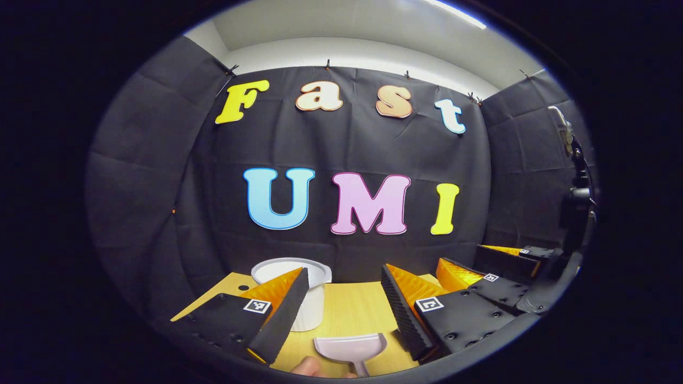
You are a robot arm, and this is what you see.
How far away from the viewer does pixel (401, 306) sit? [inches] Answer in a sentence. The range from the camera to pixel (401, 306) is 2.7 inches.
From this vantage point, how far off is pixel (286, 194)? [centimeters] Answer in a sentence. Along the camera's viewing axis, pixel (286, 194) is 43.1 centimeters out.
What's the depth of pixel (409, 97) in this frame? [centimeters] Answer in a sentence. The camera is separated from pixel (409, 97) by 44.1 centimeters.
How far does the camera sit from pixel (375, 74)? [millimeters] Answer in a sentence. The distance from the camera to pixel (375, 74) is 435 millimeters.
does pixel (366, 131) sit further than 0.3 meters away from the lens yes
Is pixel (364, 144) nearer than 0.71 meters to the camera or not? yes
